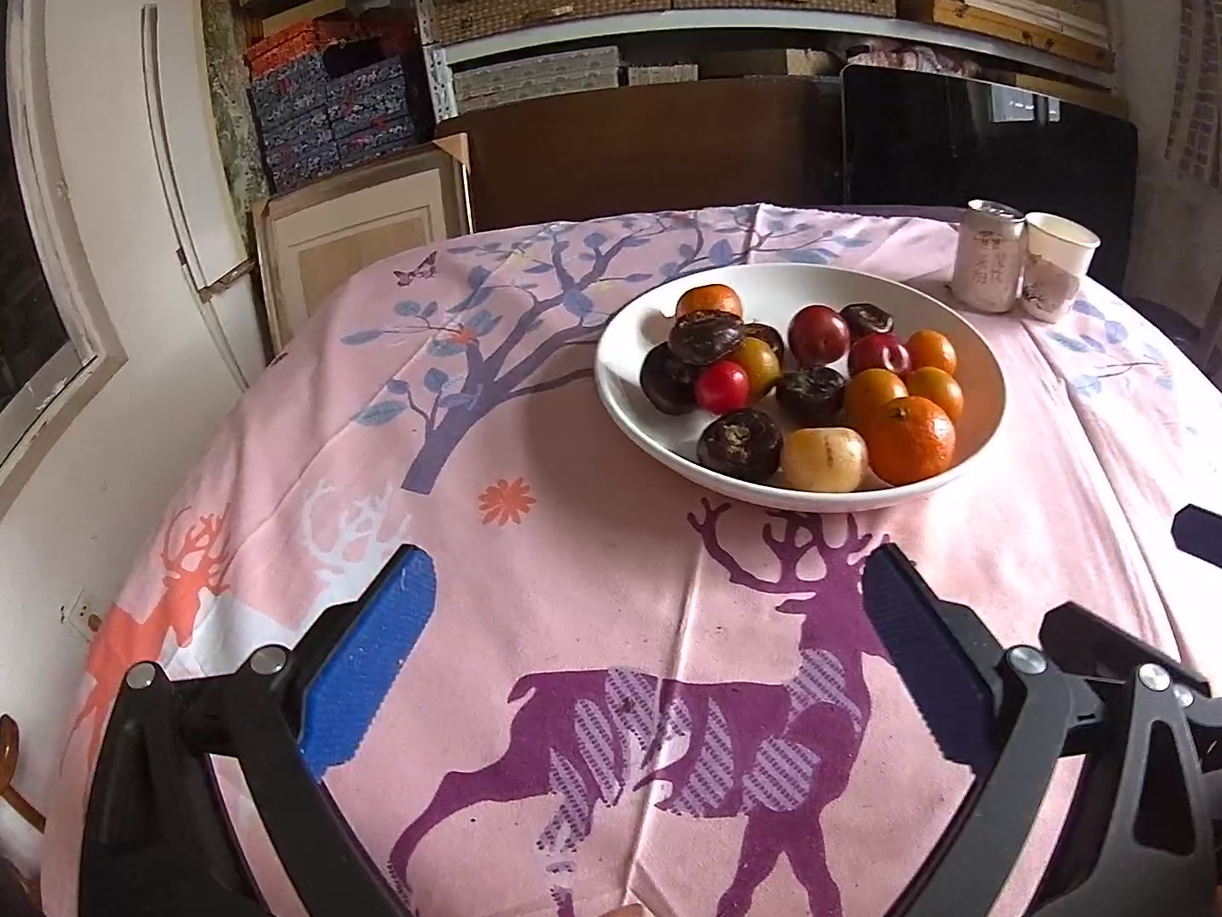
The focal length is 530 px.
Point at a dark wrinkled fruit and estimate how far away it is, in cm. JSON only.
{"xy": [704, 338], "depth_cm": 26.6}
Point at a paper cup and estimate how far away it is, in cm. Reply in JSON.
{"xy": [1060, 249], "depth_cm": 32.1}
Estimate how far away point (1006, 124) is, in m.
0.89
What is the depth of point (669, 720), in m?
0.17
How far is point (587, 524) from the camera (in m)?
0.26
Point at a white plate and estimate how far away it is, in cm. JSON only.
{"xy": [771, 291], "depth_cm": 40.0}
